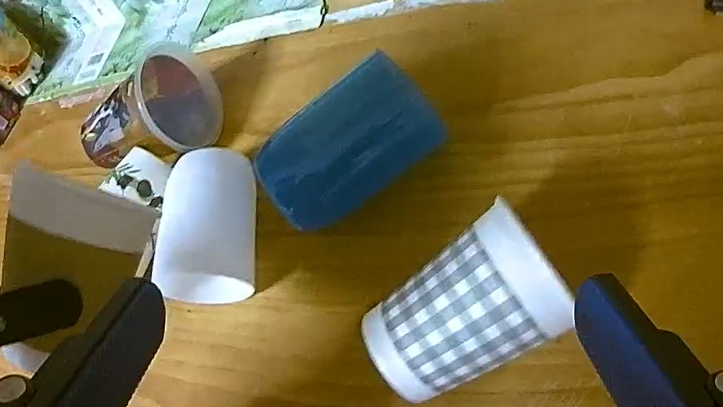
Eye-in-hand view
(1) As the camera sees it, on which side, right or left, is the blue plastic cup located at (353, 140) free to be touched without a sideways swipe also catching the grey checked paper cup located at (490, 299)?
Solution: left
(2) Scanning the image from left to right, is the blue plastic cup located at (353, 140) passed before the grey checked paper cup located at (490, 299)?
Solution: yes
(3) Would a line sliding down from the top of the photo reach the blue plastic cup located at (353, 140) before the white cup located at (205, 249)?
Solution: yes
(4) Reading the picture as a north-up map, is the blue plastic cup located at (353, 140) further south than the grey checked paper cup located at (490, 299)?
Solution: no
